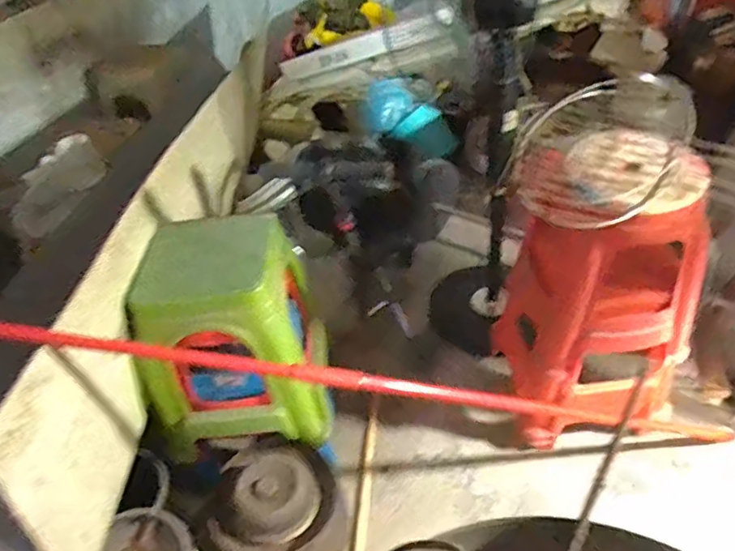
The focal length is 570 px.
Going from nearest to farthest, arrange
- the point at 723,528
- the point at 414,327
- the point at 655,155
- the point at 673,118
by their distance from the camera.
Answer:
1. the point at 655,155
2. the point at 723,528
3. the point at 673,118
4. the point at 414,327

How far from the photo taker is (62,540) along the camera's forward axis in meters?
0.925

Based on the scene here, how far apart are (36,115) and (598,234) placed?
77.10 inches

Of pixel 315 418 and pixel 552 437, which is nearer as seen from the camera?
pixel 315 418

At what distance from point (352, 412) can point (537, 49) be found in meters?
1.598

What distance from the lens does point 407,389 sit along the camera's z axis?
1138 millimetres

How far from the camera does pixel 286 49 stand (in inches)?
103.91

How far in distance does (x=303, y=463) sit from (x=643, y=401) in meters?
0.843

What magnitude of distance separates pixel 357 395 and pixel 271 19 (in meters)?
1.889

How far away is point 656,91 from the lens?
1.841 m

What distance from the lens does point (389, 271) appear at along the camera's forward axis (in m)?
2.047

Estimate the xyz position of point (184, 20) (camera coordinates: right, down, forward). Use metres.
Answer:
(-0.799, -1.112, 2.472)

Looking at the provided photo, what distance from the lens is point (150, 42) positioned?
2.465 meters

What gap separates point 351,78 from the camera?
7.882 ft

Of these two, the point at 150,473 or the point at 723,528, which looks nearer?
the point at 150,473

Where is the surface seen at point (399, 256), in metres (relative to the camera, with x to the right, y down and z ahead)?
(0.120, -0.070, 2.095)

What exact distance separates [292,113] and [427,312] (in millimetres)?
1111

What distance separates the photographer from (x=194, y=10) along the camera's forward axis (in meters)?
2.479

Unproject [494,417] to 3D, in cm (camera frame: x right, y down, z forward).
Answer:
(34.8, 38.9, 154.8)

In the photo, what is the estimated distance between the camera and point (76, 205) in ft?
5.782

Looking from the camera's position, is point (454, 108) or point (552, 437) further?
point (454, 108)

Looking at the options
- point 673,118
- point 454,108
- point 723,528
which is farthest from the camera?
point 454,108

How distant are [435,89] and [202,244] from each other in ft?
4.851
